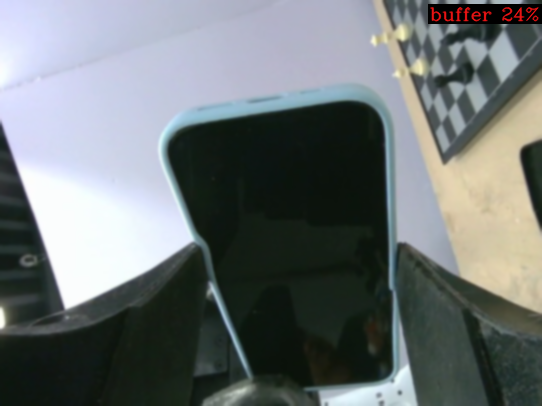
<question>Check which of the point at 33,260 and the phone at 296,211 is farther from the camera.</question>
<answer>The point at 33,260.</answer>
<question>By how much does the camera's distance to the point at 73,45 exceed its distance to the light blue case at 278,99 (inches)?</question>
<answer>About 28.7 inches.</answer>
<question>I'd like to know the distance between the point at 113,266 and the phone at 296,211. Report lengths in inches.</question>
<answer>About 32.9 inches.</answer>
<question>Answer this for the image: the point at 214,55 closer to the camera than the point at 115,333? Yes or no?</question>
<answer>No.</answer>
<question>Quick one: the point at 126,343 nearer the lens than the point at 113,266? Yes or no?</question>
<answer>Yes.</answer>
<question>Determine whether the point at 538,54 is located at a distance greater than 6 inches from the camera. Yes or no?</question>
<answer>Yes.</answer>
